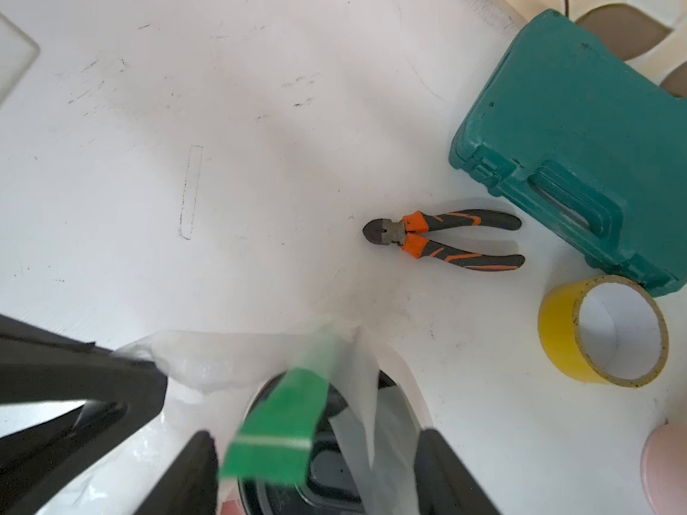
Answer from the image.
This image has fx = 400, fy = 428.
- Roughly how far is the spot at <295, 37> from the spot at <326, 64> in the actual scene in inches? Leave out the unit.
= 2
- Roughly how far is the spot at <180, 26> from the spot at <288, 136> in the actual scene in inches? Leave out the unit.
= 7
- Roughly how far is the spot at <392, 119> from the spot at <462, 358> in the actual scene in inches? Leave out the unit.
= 9
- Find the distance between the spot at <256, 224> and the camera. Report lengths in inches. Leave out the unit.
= 15
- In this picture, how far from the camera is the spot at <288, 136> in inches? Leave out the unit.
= 16
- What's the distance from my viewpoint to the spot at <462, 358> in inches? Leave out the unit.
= 15
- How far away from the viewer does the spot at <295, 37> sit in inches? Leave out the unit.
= 17
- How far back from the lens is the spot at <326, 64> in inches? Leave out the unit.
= 17
